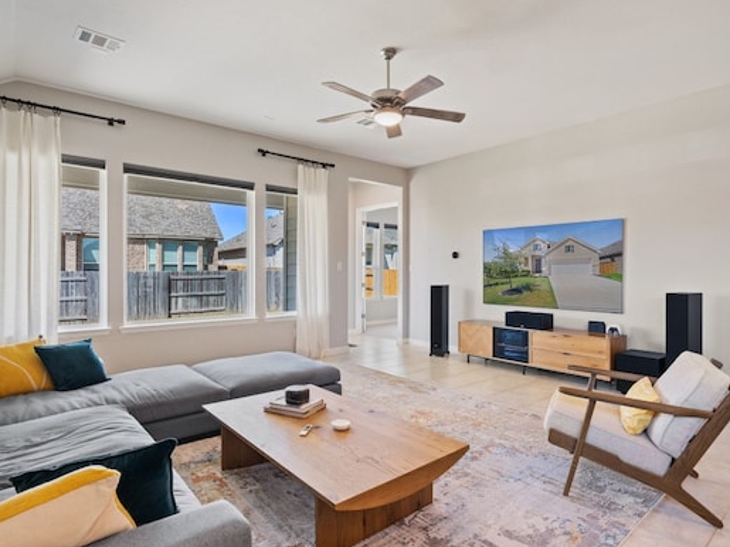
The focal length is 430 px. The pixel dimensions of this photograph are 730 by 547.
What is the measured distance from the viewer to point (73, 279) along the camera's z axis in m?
4.62

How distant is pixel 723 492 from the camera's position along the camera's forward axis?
238cm

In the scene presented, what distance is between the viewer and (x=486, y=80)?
3.88 metres

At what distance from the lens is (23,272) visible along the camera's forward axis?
13.3 ft

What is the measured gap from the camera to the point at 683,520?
2.11 meters

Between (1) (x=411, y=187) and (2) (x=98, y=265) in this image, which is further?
(1) (x=411, y=187)

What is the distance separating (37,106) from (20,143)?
0.40 meters

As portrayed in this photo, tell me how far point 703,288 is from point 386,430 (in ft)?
12.3

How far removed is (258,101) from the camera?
14.8 ft

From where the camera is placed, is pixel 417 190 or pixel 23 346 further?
pixel 417 190

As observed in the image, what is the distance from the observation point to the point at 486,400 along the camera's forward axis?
162 inches

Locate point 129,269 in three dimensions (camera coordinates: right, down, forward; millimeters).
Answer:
(-2661, -41, 4982)

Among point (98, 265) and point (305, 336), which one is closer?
point (98, 265)

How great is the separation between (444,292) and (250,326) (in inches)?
108

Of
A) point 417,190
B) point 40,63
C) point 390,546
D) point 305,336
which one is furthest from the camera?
point 417,190

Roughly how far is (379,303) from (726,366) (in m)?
6.72

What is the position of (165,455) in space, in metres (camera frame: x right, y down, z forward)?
(-0.62, 0.57, 1.36)

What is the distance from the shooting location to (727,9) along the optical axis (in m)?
2.76

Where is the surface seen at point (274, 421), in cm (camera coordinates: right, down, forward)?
(-52, 86, 252)

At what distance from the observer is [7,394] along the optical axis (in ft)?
9.62

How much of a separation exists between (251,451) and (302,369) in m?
1.05

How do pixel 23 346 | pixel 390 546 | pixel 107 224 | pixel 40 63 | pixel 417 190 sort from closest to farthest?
pixel 390 546, pixel 23 346, pixel 40 63, pixel 107 224, pixel 417 190

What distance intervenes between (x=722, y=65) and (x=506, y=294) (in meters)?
3.27
